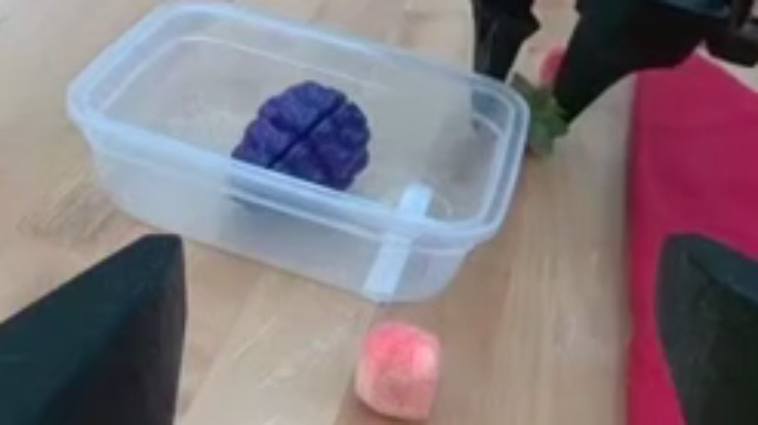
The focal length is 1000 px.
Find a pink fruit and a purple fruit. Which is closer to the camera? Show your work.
Pink fruit: pixel (402, 349), depth ≈ 32.8 cm
Purple fruit: pixel (306, 137), depth ≈ 39.8 cm
Compare the depths: 32.8 < 39.8
Answer: pink fruit
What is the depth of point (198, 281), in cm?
37.6
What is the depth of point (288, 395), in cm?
33.5
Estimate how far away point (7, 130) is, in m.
0.438
